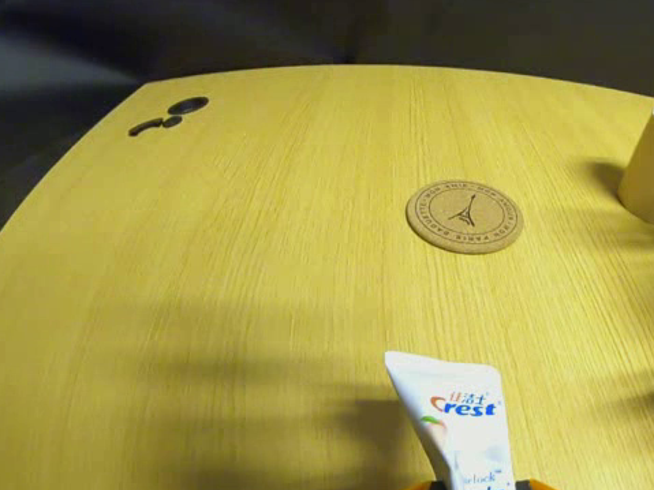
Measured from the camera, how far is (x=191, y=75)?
0.634m

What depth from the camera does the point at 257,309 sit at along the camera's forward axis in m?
0.278

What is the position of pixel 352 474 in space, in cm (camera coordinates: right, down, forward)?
(0.5, 12.6, 19.0)

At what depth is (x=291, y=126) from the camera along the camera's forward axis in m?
0.463

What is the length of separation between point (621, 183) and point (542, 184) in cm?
8.1

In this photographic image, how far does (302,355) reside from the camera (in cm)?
24.8

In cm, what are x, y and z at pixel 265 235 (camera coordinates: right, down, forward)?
(-4.7, -0.9, 33.1)

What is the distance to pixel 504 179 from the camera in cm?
37.0

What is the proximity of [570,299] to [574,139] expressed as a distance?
271 millimetres

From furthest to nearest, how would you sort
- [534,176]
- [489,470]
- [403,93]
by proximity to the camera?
1. [403,93]
2. [534,176]
3. [489,470]

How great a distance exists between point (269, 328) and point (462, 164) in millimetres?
248

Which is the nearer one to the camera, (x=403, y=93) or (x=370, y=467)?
(x=370, y=467)

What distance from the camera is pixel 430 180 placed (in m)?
0.372

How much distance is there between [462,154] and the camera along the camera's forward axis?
15.90 inches

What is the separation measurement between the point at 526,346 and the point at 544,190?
191 millimetres

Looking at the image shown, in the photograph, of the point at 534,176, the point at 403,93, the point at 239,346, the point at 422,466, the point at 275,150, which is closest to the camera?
the point at 422,466

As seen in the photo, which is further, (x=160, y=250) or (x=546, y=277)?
(x=160, y=250)

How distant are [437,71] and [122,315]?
53.4 cm

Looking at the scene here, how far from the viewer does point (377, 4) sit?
0.513 metres

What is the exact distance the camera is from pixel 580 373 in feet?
0.707

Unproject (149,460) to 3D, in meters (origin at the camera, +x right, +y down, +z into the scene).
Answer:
(-0.111, 0.124, 0.204)

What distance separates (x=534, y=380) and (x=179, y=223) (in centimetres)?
29.7

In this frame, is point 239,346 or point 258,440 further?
point 239,346
